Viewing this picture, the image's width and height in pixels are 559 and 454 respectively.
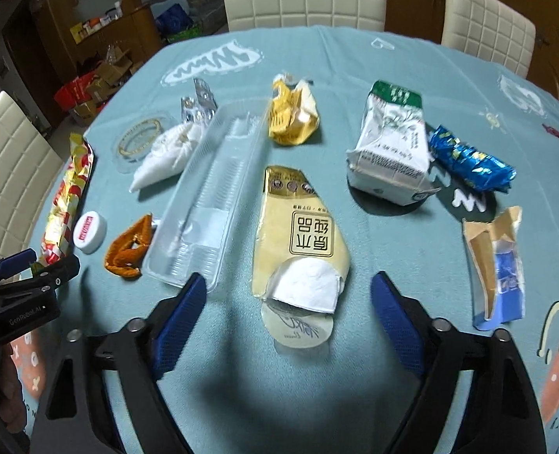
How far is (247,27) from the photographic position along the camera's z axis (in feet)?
1.454

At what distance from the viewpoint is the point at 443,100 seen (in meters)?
0.220

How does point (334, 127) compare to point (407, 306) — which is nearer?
point (407, 306)

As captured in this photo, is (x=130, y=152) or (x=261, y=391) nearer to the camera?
(x=261, y=391)

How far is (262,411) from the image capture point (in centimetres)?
11.0

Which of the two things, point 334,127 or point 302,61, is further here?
point 302,61

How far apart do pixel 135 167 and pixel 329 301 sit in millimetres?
221

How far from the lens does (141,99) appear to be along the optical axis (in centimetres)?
28.5

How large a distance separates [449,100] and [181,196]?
33.0 centimetres

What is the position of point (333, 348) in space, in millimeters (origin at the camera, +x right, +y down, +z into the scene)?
(30, 70, 124)

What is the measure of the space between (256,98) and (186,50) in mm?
300

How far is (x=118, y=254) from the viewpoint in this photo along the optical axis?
0.148m

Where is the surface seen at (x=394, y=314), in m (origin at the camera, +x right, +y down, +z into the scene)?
(0.047, 0.037, 0.086)

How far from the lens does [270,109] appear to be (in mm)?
200

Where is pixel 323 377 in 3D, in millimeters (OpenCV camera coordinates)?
(24, 86, 117)

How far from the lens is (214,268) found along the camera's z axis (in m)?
0.155

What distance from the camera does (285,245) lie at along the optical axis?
12.0 cm

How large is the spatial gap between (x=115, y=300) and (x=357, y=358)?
0.571 feet

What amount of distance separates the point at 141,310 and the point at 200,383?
0.065 m

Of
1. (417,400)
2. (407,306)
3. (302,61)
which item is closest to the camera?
(417,400)

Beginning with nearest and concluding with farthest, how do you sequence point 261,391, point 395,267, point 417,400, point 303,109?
point 417,400
point 261,391
point 395,267
point 303,109

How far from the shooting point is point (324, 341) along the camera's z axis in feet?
0.417

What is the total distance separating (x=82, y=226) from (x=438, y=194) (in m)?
0.316
